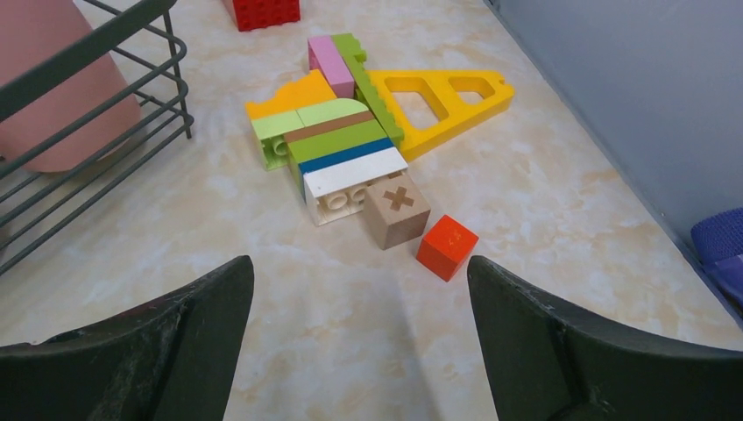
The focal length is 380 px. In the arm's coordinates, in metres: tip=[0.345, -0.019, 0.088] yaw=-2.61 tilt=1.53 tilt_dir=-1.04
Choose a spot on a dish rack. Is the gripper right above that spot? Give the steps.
Dish rack: pixel (42, 196)
Spot straight below the gripper: (356, 334)
Gap right in the image ≈ -0.166 m
Gap up in the image ≈ 0.051 m
Image right, in the arm's axes = (cos(yaw), sin(yaw)) = (cos(-2.61), sin(-2.61)) = (-0.862, -0.507)
Image up, in the arm's axes = (-sin(yaw), cos(yaw)) = (0.507, -0.862)
Move = gap right · image right + gap up · image up = -0.166 · (-0.862, -0.507) + 0.051 · (0.507, -0.862) = (0.169, 0.040) m
Target = tip + move = (0.345, -0.019) + (0.169, 0.040) = (0.514, 0.021) m
Length of the move = √(0.169² + 0.040²) = 0.174 m
Lined up (within 0.02 m)? 0.174 ≥ 0.02, so no
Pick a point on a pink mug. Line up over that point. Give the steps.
Pink mug: pixel (42, 24)
Spot straight below the gripper: (356, 334)
Gap right in the image ≈ -0.152 m
Gap up in the image ≈ 0.102 m
Image right, in the arm's axes = (cos(yaw), sin(yaw)) = (cos(-2.61), sin(-2.61)) = (-0.862, -0.507)
Image up, in the arm's axes = (-sin(yaw), cos(yaw)) = (0.507, -0.862)
Move = gap right · image right + gap up · image up = -0.152 · (-0.862, -0.507) + 0.102 · (0.507, -0.862) = (0.183, -0.011) m
Target = tip + move = (0.345, -0.019) + (0.183, -0.011) = (0.528, -0.030) m
Length of the move = √(0.183² + (-0.011)²) = 0.183 m
Lined up to begin with (within 0.02 m)? 0.183 ≥ 0.02, so no
